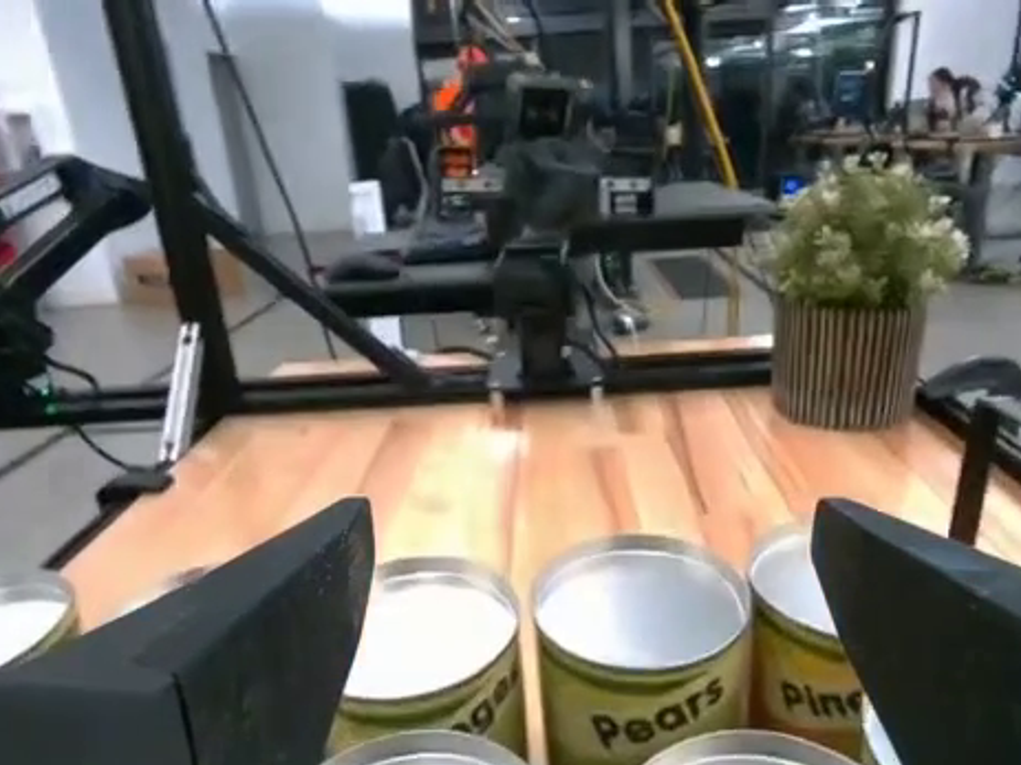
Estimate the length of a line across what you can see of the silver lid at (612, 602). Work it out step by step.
True size ~ 6.6 cm
Edges: (534, 602), (748, 602)
Size in pixels = 748 - 534 = 214 px
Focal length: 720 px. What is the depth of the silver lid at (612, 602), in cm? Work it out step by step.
Distance from the camera = focal length * true size / size in pixels = 720 * 6.6 / 214 = 22.2 cm
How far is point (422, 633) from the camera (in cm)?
21.3
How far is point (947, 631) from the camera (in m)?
0.078
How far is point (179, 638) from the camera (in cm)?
6.3
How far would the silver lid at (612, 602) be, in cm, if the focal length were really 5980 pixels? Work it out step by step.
Distance from the camera = focal length * true size / size in pixels = 5980 * 6.6 / 214 = 184.4 cm
